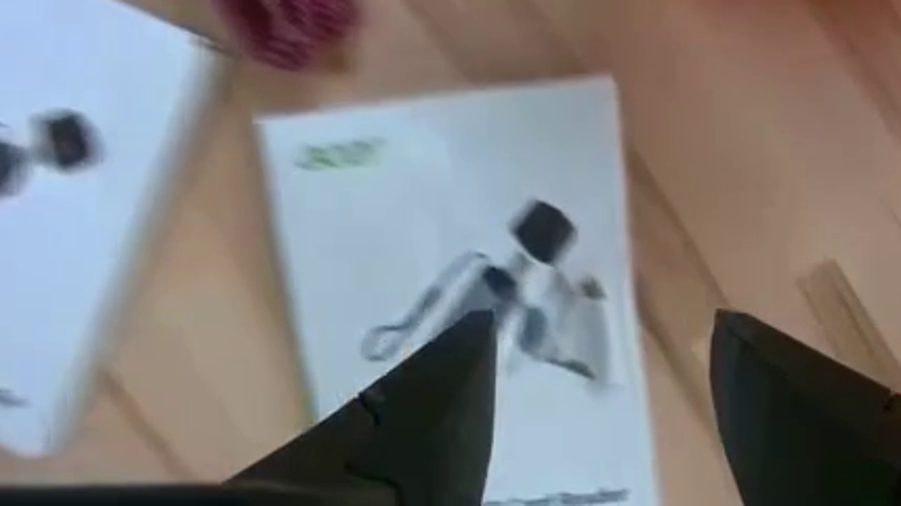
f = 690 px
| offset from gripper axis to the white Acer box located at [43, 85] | Left by 0.134 metres, up by 0.031 metres. |
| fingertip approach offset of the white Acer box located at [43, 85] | 0.070 metres. |
